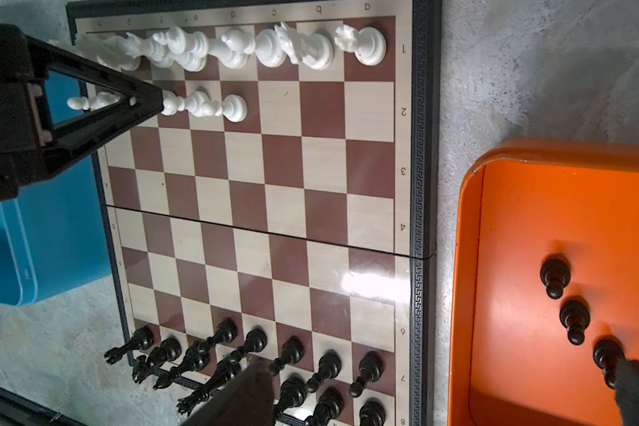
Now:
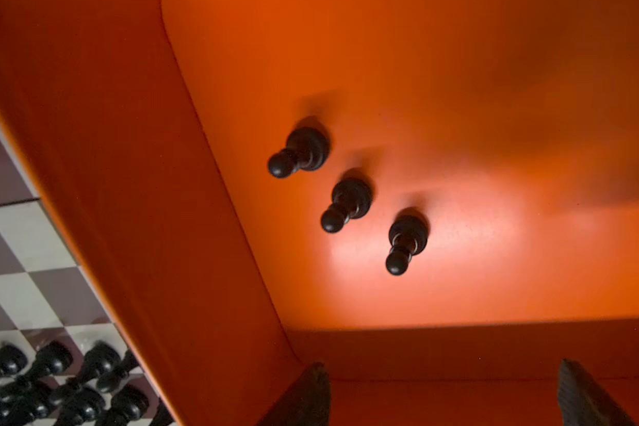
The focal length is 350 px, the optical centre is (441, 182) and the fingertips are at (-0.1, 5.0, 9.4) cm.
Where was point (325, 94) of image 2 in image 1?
[577, 243]
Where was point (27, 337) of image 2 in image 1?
[279, 329]
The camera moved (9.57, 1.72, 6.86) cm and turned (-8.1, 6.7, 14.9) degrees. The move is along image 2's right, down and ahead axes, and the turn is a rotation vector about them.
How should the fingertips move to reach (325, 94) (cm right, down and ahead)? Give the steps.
In image 1: (577, 243)
Lens distortion: small
With the camera's turn undone = (577, 243) rotated by (8.1, -6.7, -14.9) degrees = (535, 162)
Shift in x = 535 - 325 = 210 px
Pixels from centre = 535 - 441 = 94 px
Depth = (focal length · move right - pixels from centre · move ahead) / shift = (350 · 9.57 - 94 · 6.86) / 210 = (3349.5 - 644.84) / 210 = 2704.66 / 210 = 12.9 cm
Right of the camera ≈ -4.3 cm
Down from the camera ≈ -3.0 cm
From the fingertips = (right, down, depth) - fingertips = (-4.3, -3.0, 12.9) - (-0.1, 5.0, 9.4) = (-4.2, -8.0, 3.5) cm
Between the fingers? no
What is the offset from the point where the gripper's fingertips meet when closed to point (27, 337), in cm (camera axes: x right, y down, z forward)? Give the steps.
In image 1: (279, 329)
Lens distortion: small
With the camera's turn undone = (279, 329) rotated by (8.1, -6.7, -14.9) degrees = (276, 322)
Shift in x = 276 - 27 = 249 px
Pixels from centre = 276 - 441 = -165 px
Depth = (focal length · move right - pixels from centre · move ahead) / shift = (350 · 9.57 - (-165) · 6.86) / 249 = (3349.5 - (-1131.9)) / 249 = 4481.4 / 249 = 18.0 cm
Right of the camera ≈ -21.4 cm
Down from the camera ≈ 7.5 cm
From the fingertips = (right, down, depth) - fingertips = (-21.4, 7.5, 18.0) - (-0.1, 5.0, 9.4) = (-21.3, 2.5, 8.6) cm
Between the fingers? no
